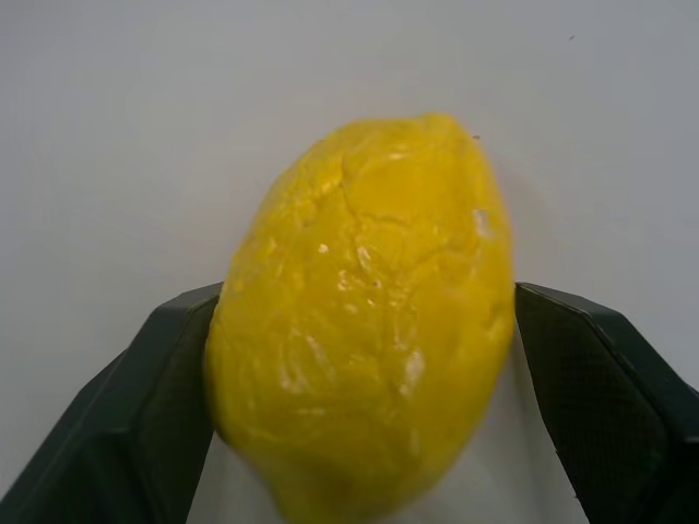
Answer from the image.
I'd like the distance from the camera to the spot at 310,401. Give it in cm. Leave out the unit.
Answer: 5.9
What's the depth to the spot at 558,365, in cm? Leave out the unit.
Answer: 7.7
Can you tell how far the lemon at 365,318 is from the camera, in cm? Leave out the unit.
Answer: 6.1
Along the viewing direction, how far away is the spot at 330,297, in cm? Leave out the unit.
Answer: 6.2
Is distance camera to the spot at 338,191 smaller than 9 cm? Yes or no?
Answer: yes
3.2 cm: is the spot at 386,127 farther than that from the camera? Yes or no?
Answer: yes
